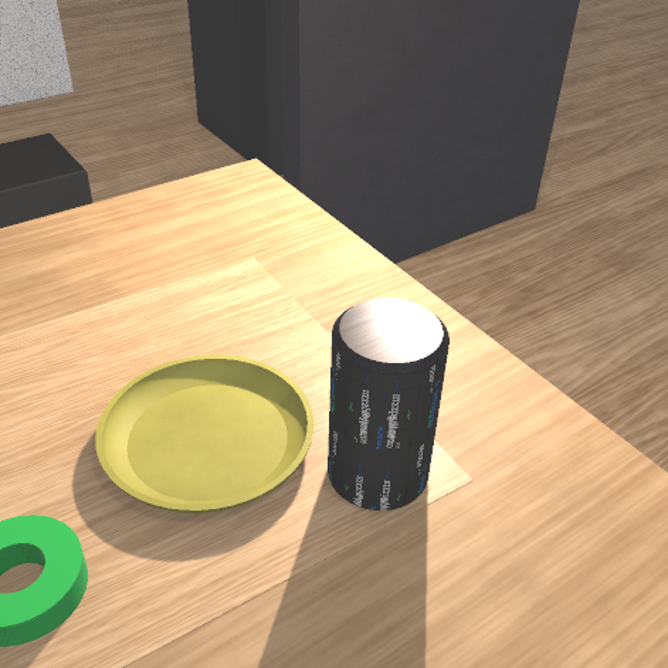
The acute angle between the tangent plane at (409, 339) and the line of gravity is 90 deg.
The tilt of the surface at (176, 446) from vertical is 90 deg.
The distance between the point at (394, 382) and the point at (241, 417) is 6.4in.
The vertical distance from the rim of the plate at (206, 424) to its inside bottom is 0.5in.
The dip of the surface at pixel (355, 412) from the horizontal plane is 90 deg.
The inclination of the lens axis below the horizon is 39 deg.
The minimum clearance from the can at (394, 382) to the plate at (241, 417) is 0.5in.
